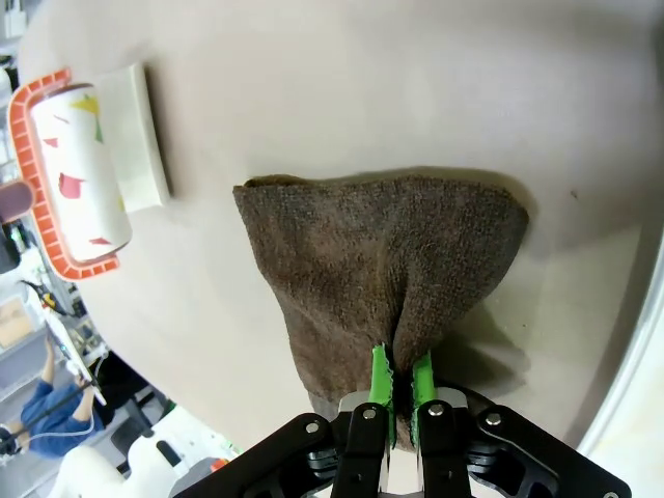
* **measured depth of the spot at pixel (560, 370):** 14.5 cm
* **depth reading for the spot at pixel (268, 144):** 18.8 cm
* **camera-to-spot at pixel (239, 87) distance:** 18.2 cm
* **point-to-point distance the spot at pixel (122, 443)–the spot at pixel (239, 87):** 315.3 cm
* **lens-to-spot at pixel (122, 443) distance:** 245.1 cm
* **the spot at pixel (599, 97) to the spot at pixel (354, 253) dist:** 11.8 cm
